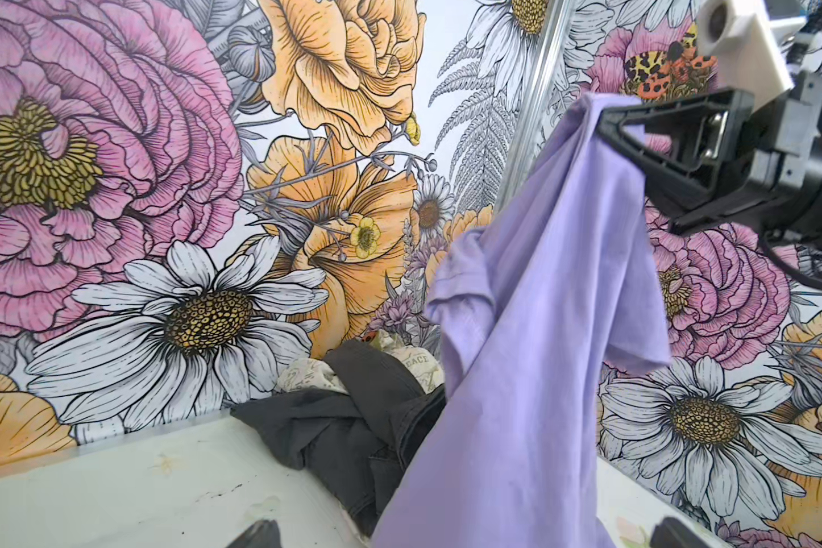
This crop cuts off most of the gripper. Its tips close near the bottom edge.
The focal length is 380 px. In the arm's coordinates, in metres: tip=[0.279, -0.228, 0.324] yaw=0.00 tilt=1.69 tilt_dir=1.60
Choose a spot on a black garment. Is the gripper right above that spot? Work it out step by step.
Black garment: at (343, 433)
Going straight down, the gripper lands: below the picture
Error right in the picture: about -0.096 m
Error up in the picture: about 0.348 m
Picture right, in the arm's axes = (cos(yaw), sin(yaw)) = (cos(0.00), sin(0.00)) = (1.000, 0.000)
Picture up, in the arm's axes = (-sin(yaw), cos(yaw)) = (0.000, 1.000)
Move = error right * picture right + error up * picture up = -0.096 * (1.000, 0.000) + 0.348 * (0.000, 1.000) = (-0.096, 0.348) m
New position = tip + move = (0.279, -0.228) + (-0.096, 0.348) = (0.183, 0.120) m
Length of the move = sqrt((-0.096)^2 + 0.348^2) = 0.361 m
Lined up (within 0.02 m)? 0.361 >= 0.02, so no
